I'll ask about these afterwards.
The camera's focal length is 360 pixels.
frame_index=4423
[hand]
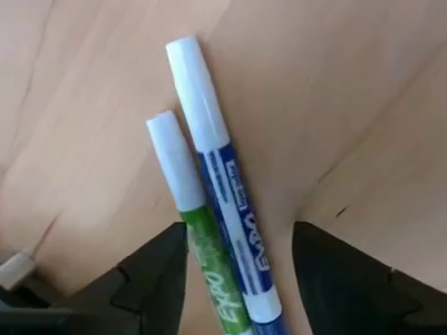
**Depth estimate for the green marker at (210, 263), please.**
11.8 cm.

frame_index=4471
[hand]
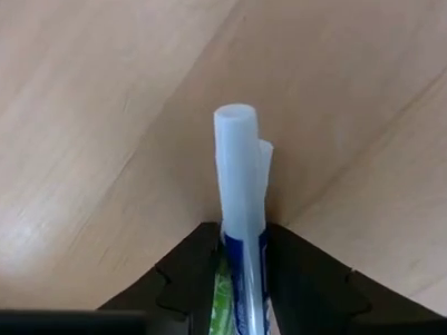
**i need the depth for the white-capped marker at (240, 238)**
9.3 cm.

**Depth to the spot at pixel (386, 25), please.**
8.1 cm.

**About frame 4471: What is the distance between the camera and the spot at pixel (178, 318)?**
5.3 cm.

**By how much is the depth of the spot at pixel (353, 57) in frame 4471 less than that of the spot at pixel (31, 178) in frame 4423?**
5.2 cm.

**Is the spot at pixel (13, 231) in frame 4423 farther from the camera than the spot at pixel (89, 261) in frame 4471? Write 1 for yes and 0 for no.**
1

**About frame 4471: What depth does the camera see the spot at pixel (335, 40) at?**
8.3 cm.

